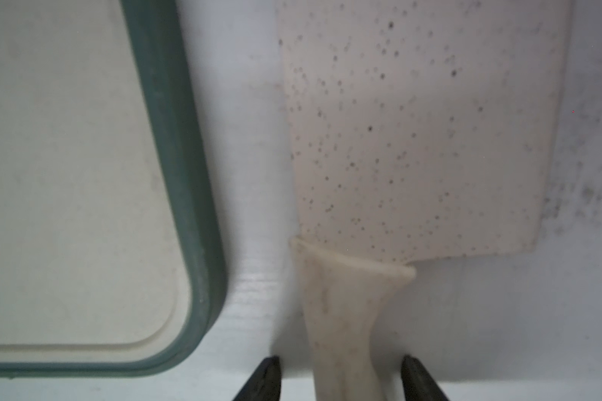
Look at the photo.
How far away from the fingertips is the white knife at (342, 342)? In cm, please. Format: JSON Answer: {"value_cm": 2.6}
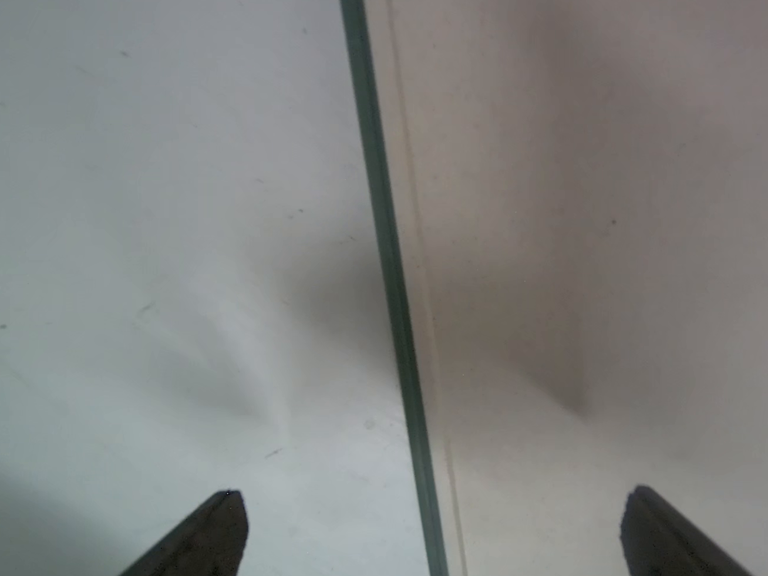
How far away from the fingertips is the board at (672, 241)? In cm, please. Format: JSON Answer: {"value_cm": 9.2}
